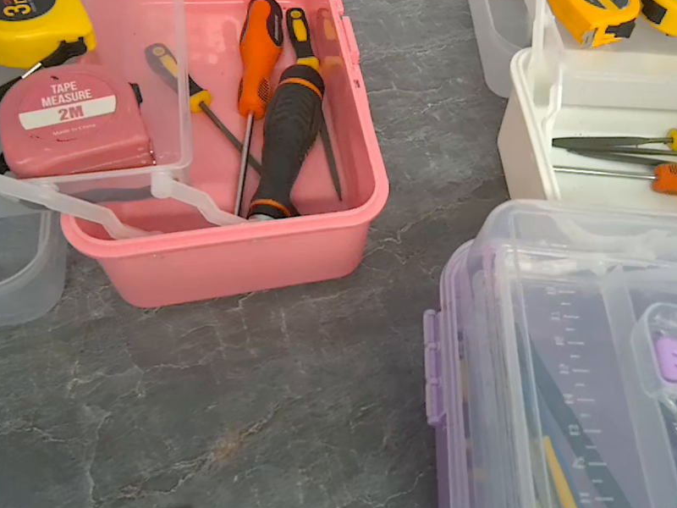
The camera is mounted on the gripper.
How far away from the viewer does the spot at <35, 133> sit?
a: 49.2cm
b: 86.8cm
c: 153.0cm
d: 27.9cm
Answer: d
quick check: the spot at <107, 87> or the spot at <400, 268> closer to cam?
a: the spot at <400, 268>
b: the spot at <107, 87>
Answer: b
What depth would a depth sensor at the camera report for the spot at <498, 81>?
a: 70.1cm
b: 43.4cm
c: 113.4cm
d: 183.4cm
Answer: b
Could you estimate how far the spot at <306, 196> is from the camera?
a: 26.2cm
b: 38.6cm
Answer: b
